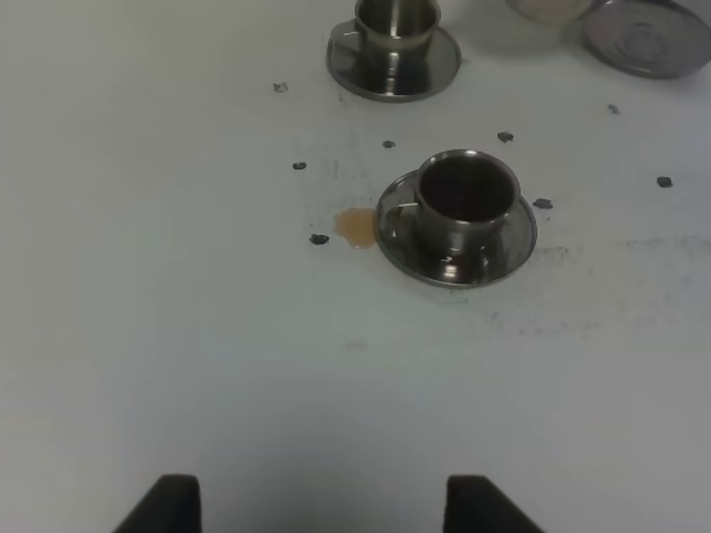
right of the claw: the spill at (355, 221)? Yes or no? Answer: Yes
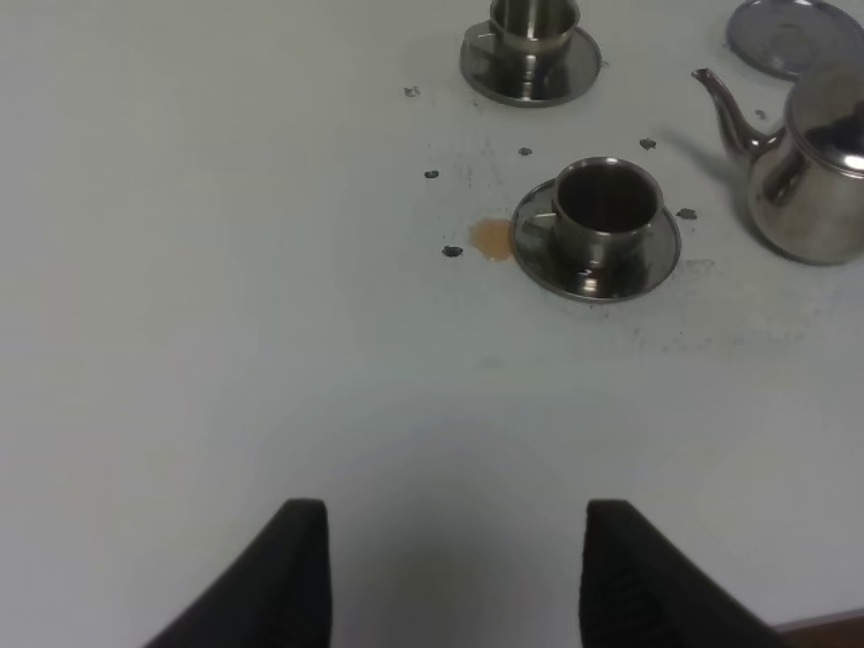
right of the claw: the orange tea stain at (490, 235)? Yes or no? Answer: Yes
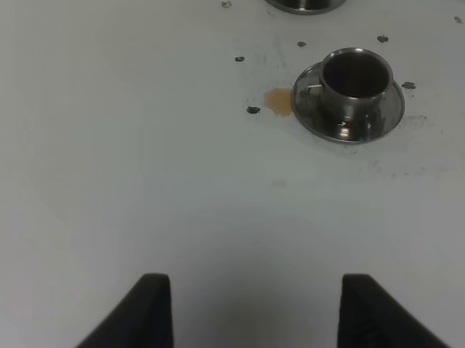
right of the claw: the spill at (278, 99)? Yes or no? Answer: Yes
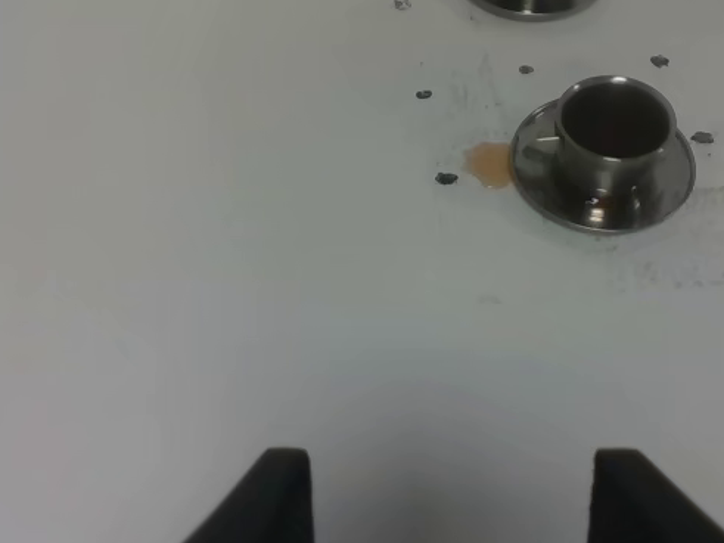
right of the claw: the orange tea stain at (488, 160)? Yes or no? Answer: Yes
